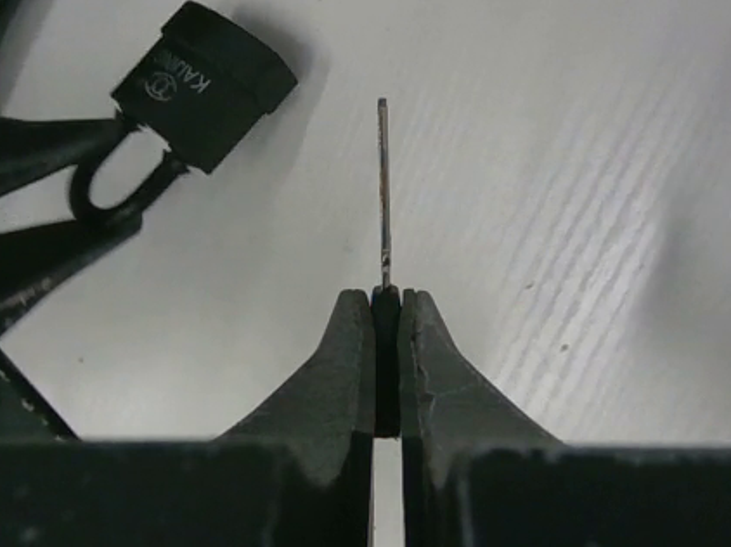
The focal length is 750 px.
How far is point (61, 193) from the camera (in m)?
0.365
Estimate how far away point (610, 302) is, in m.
0.210
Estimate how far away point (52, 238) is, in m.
0.259
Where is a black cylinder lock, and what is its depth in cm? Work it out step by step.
Location: (212, 80)
Edges: (118, 85), (214, 167)
Size in pixels = sqrt((214 - 118)**2 + (167 - 85)**2) = 126 px
Actual size ~ 4.7 cm
Distance from the camera = focal length * actual size / size in pixels = 750 * 4.7 / 126 = 28.0 cm
